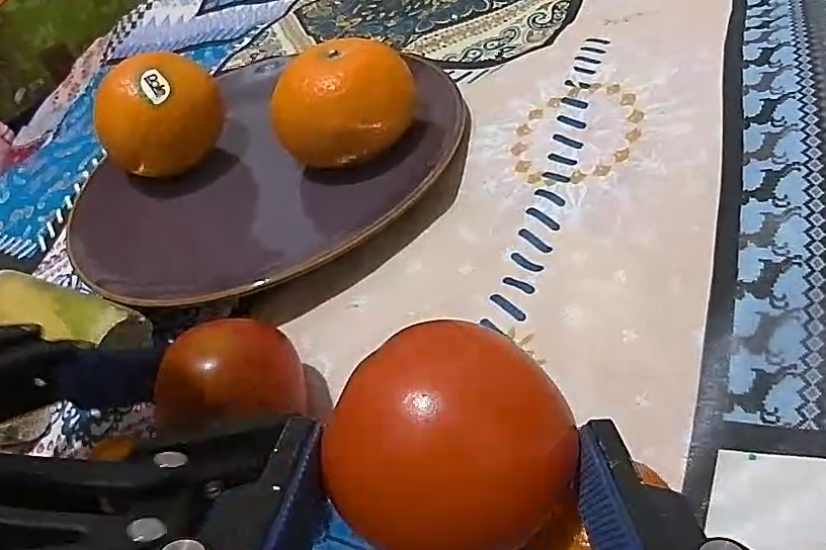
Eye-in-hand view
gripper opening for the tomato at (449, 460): 45 mm.
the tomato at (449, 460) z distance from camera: 100 mm.
